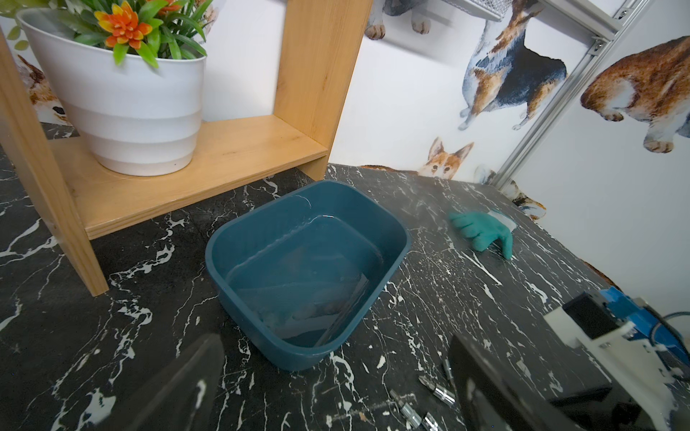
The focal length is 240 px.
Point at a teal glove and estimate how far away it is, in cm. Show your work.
Position in the image: (480, 226)
Endpoints: (452, 223), (512, 240)
Apparent size = √((512 − 452)² + (240 − 223)²) = 62 px
Physical size ≈ 12.7 cm
Distance = focal length × physical size / apparent size = 240 × 12.7 / 62 = 49.2 cm
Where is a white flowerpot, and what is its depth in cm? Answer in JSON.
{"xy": [133, 106], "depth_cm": 20.2}
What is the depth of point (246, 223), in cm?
27.6
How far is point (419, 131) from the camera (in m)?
0.62
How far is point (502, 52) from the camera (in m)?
0.55
